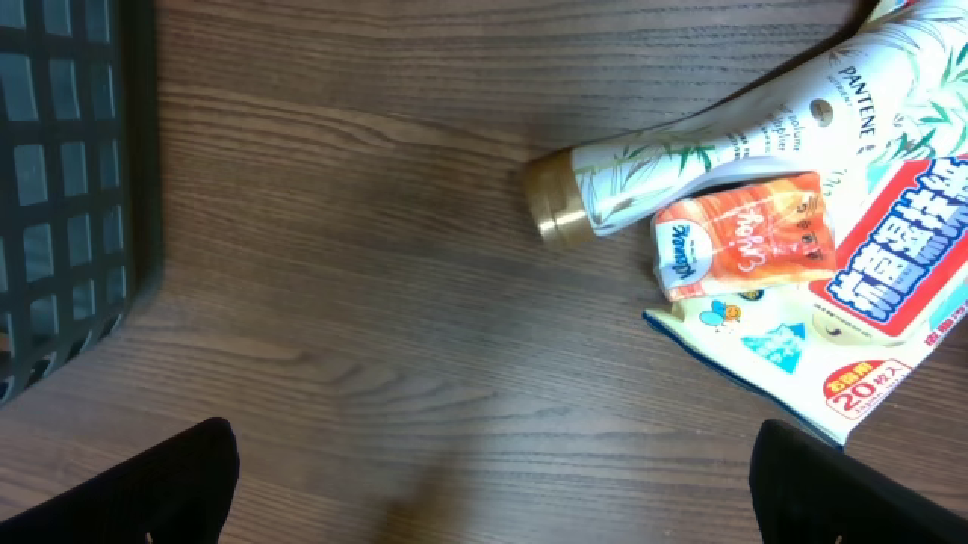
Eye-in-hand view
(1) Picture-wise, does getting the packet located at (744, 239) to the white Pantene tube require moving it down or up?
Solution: Up.
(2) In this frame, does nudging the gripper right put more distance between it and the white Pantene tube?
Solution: No.
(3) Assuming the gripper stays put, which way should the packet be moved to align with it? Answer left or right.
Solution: Left.
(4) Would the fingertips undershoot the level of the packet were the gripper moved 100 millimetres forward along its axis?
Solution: Yes.
